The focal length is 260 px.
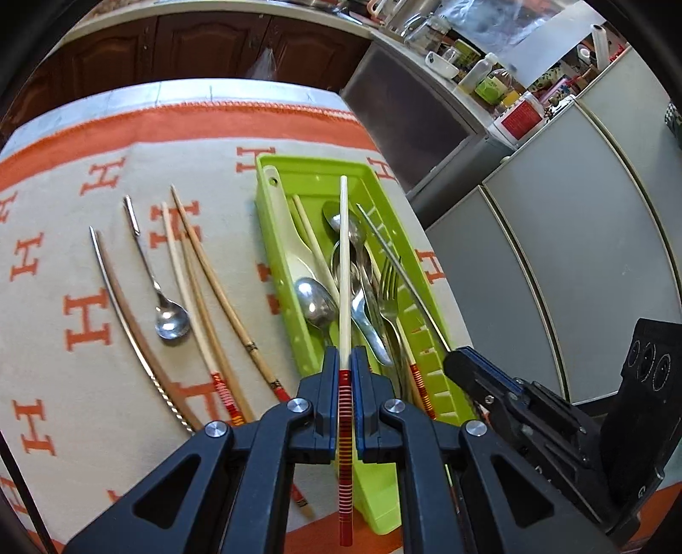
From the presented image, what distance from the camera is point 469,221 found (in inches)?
21.72

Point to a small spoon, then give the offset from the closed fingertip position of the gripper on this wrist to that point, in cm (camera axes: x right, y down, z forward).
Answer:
[171, 324], offset (-11.2, -1.1, 1.7)

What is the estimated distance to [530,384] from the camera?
13.5cm

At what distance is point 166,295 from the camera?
0.161 m

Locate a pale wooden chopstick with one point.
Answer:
(344, 264)

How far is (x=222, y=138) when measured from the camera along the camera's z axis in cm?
23.9

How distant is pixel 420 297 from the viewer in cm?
21.0

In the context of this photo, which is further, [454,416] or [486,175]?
[486,175]

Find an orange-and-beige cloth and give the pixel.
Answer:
[85, 320]

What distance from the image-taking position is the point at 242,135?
254mm

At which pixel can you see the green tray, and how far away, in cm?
[267,205], 17.6 cm

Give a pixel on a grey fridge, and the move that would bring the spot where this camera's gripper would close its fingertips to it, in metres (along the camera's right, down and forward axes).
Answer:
(554, 256), offset (0.433, -0.102, 0.263)

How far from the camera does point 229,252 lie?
196 millimetres

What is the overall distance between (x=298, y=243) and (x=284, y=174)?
6.7cm

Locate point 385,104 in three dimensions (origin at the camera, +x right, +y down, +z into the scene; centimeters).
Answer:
(14.1, -57.5, 66.1)

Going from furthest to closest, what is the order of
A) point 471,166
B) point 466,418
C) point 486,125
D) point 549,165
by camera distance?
point 471,166 → point 486,125 → point 549,165 → point 466,418

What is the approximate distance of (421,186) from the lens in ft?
2.052

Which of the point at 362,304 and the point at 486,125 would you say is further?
the point at 486,125

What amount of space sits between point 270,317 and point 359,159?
24.7 cm

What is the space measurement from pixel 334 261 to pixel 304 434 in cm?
16.3

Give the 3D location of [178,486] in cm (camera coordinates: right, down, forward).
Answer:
(-4.4, 5.4, 4.6)

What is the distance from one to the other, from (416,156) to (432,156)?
0.055 meters
